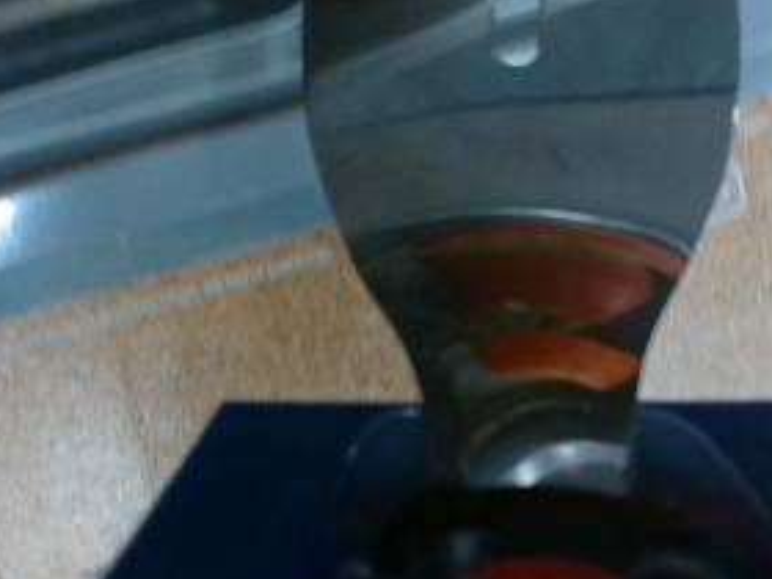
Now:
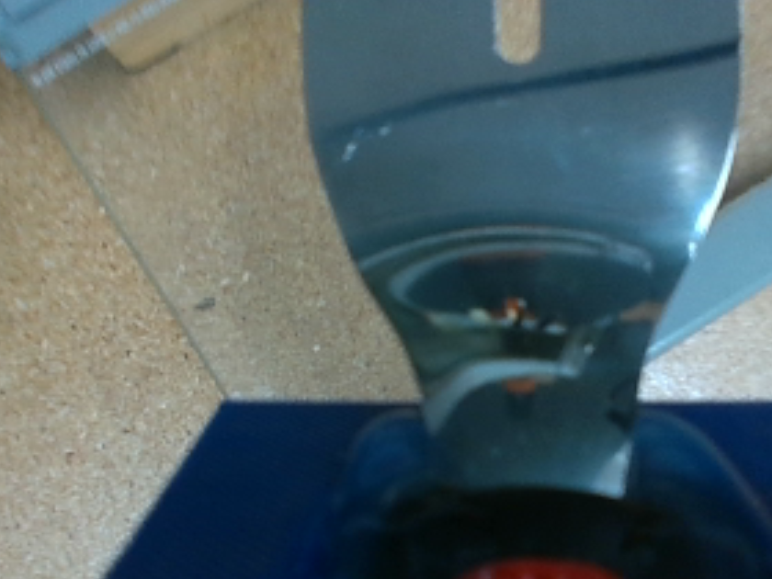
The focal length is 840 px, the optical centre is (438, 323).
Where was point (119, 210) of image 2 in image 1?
[17, 423]
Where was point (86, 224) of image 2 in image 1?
out of view
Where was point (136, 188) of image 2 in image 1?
[46, 401]
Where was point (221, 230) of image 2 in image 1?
[139, 480]
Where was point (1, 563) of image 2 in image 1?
out of view
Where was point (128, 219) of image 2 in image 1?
[25, 436]
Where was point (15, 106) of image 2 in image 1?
out of view
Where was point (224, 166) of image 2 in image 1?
[164, 403]
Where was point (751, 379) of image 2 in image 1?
out of view
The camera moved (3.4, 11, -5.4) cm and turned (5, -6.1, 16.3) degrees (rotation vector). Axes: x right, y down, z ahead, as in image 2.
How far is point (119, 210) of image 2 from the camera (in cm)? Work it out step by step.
In image 1: (17, 423)
Lens distortion: small
With the camera's turn undone = (17, 423) rotated by (-5, 6.1, -16.3) degrees = (169, 591)
Parallax in y = 591 - 210 = 381 px
Pixels from centre = 591 - 323 = 268 px
Depth = (focal length * move down - pixels from centre * move ahead) / parallax = (840 * 11 - 268 * (-5.4)) / 381 = (9240 - (-1447.2)) / 381 = 10687.2 / 381 = 28.1 cm
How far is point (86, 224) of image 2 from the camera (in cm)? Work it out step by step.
In image 1: out of view, so can't triangulate
Depth ≈ 28.4 cm
